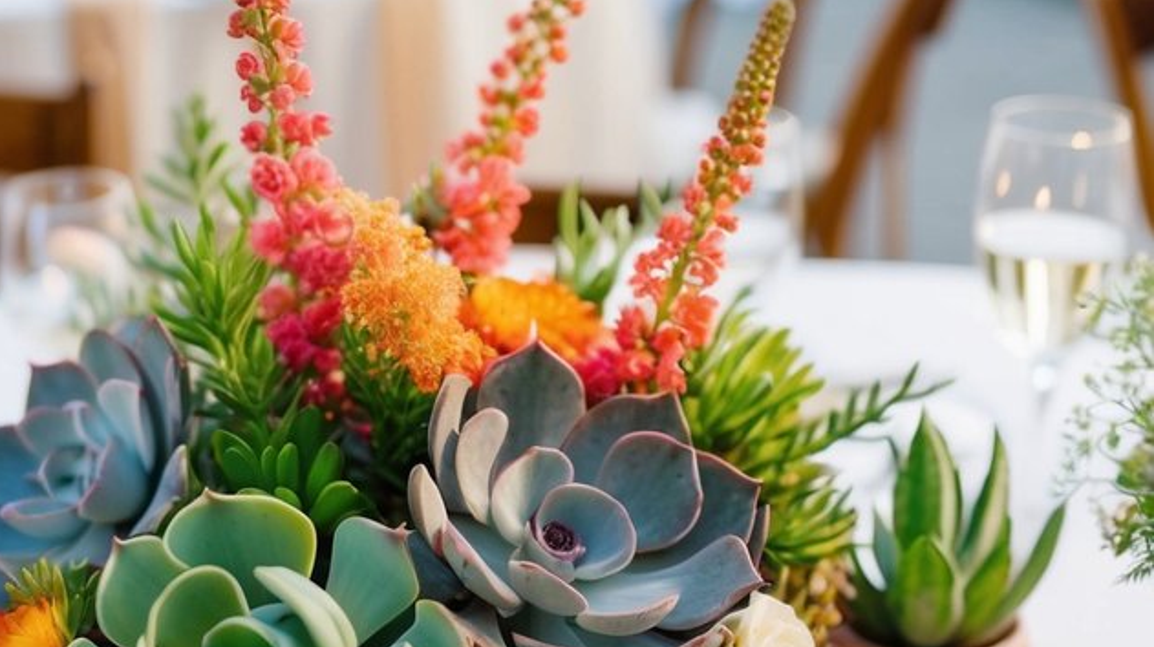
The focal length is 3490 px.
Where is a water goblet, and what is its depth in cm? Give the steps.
Location: (1050, 223)
Opposite edges: (1037, 454), (1063, 99)
Span in the image = sqrt((1063 - 1037)^2 + (454 - 99)^2) = 356 px
True span ≈ 16.8 cm
Depth = focal length * true span / span in the image = 3490 * 16.8 / 356 = 164.7 cm
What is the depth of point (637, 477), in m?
1.085
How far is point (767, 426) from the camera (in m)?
1.162
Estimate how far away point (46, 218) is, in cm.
181.1
